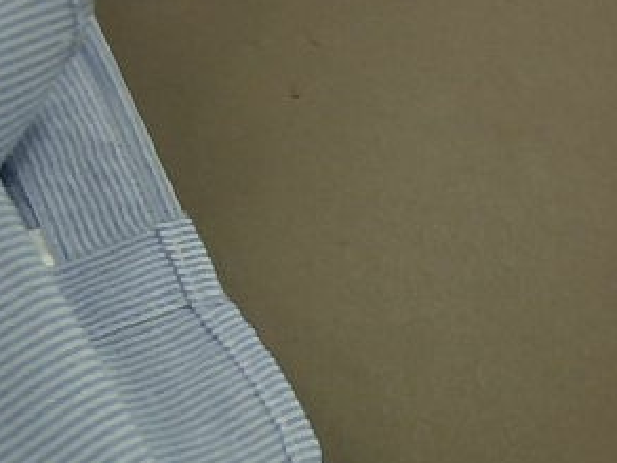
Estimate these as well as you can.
Which is closer to the camera if you compare the spot at pixel column 264, row 62 and the spot at pixel column 255, row 312? Tell me briefly.
Looks like the spot at pixel column 255, row 312.
Which is closer to the camera if you compare the spot at pixel column 253, row 354 and the spot at pixel column 165, row 5? Tell me briefly.
Looks like the spot at pixel column 253, row 354.
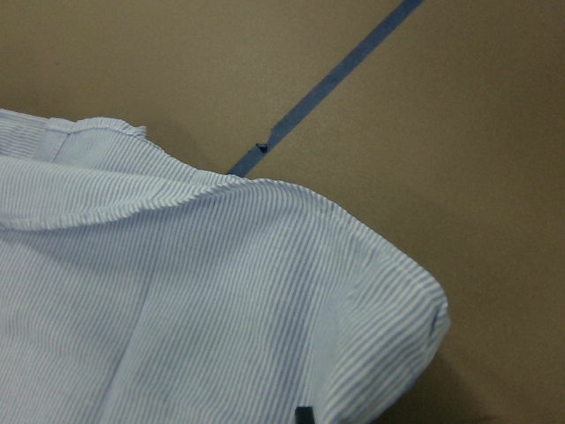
Which is closer to the camera if you compare the spot at pixel column 391, row 90 and the spot at pixel column 227, row 364? Tell me briefly.
Looks like the spot at pixel column 227, row 364.
Which is closer to the camera if you compare the spot at pixel column 48, row 82 and the spot at pixel column 268, row 36? Tell me briefly.
Looks like the spot at pixel column 268, row 36.
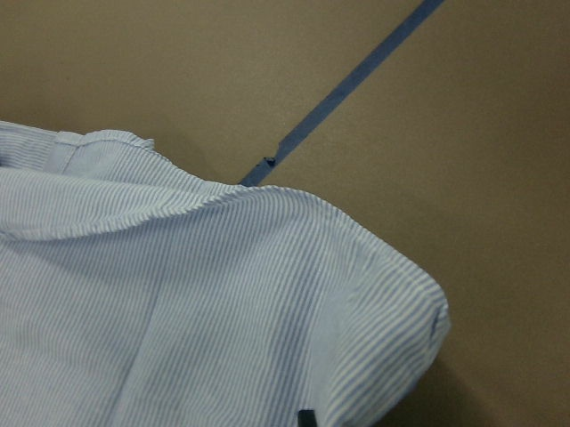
Which is closer to the camera if you compare the spot at pixel column 145, row 152 and the spot at pixel column 42, row 81? Tell me briefly.
Looks like the spot at pixel column 145, row 152.
Which is closer to the camera if you compare the spot at pixel column 52, row 327 and the spot at pixel column 225, row 334? Tell me briefly.
Looks like the spot at pixel column 225, row 334.
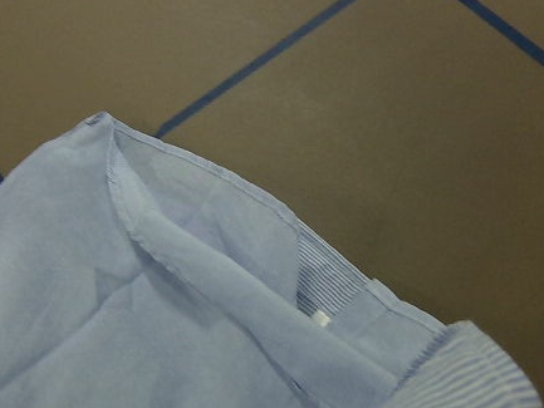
Which is closer to the camera if you compare the spot at pixel column 235, row 349 and the spot at pixel column 231, row 20? Tell me briefly.
Looks like the spot at pixel column 235, row 349.
Which is closer to the camera if you compare the spot at pixel column 457, row 264 and the spot at pixel column 104, row 118? Tell me briefly.
Looks like the spot at pixel column 457, row 264.
